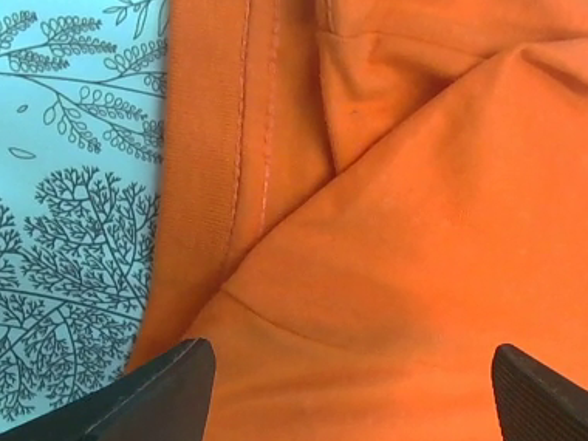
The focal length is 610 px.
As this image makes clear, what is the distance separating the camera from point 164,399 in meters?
0.116

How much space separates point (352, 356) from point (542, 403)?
8.4 centimetres

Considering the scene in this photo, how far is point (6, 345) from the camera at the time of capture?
0.184m

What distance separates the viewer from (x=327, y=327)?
0.586ft

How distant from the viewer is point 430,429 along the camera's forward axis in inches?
7.65

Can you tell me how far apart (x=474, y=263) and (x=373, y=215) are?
0.119 ft

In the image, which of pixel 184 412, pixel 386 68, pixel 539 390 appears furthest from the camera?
pixel 386 68

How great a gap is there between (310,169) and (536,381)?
0.297 ft

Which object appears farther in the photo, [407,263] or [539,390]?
[407,263]

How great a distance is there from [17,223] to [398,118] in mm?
111

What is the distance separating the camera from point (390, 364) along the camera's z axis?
0.183 meters

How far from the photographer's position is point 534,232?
0.178 m

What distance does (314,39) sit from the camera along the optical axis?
0.168m

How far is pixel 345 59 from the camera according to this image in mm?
163

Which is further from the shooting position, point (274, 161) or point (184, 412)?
point (274, 161)

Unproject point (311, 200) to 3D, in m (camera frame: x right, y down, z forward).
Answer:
(0.005, -0.005, 0.172)

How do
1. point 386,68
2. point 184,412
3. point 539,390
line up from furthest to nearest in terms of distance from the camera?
point 386,68 > point 184,412 > point 539,390

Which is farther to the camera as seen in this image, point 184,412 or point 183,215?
point 183,215

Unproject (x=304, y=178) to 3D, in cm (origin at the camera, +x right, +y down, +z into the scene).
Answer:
(0.3, -1.2, 17.6)

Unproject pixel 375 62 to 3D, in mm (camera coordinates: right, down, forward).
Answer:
(22, -42, 168)

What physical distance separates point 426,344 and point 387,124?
6.7 cm

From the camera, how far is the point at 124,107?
0.573 ft

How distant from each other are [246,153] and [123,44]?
1.69 inches
